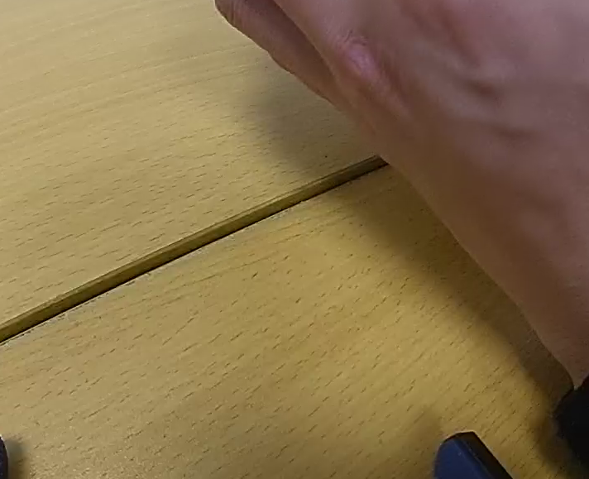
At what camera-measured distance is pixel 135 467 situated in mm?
95

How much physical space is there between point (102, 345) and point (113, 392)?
0.043 feet

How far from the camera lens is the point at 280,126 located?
177mm

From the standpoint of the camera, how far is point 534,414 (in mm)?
119

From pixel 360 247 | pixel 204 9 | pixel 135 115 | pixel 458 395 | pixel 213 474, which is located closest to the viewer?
pixel 213 474

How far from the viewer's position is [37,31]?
0.216m

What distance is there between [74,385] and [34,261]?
4.1 centimetres

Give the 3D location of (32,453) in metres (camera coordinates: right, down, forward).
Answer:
(-0.056, 0.046, 0.093)

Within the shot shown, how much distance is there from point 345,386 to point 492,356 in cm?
4.3

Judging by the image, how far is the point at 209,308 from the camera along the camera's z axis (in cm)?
12.4

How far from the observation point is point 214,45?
8.46 inches

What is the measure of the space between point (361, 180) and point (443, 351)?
6.3cm

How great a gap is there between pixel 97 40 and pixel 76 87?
43mm

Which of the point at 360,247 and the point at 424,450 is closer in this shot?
the point at 424,450

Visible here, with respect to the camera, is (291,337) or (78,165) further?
(78,165)

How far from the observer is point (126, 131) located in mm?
165

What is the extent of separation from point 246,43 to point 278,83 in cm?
3.8

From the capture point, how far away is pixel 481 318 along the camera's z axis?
0.135 m

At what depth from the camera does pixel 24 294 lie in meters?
0.118

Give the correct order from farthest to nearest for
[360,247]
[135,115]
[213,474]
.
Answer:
[135,115]
[360,247]
[213,474]

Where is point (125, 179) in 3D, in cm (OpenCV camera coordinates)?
(-5.1, -1.9, 14.9)

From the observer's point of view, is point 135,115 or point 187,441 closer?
point 187,441

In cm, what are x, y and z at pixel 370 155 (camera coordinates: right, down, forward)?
(2.6, -2.8, 17.0)
